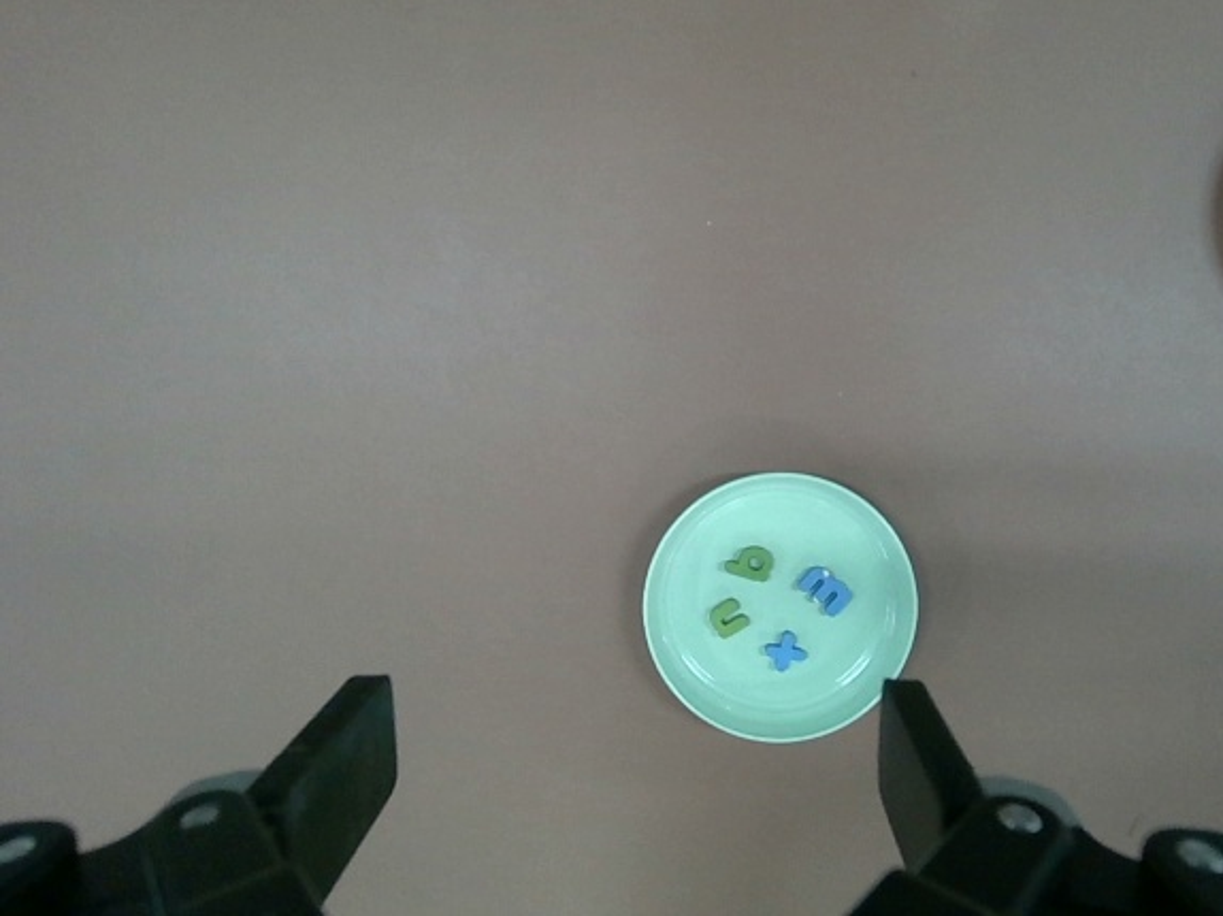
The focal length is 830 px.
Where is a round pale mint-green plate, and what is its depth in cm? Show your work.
Pixel: (806, 520)
Edges: (684, 703), (875, 512)
Span in pixels = √((875 - 684)² + (703 - 512)²) = 270 px
True span ≈ 20.0 cm
Distance = focal length × true span / span in pixels = 830 × 20.0 / 270 = 61.5 cm
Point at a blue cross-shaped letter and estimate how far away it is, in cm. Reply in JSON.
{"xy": [783, 650], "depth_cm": 62.0}
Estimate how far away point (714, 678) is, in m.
0.623
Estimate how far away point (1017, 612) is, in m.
0.633
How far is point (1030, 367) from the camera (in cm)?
62.7
